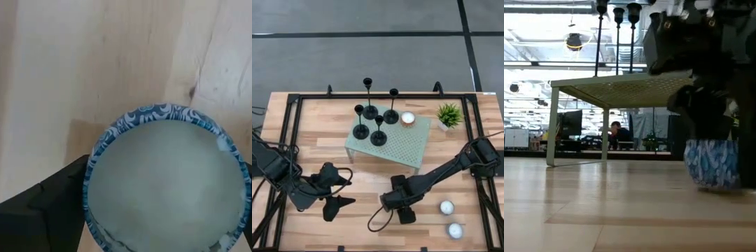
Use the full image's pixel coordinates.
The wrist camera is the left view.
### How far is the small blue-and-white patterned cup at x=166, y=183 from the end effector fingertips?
roughly 3.0 centimeters

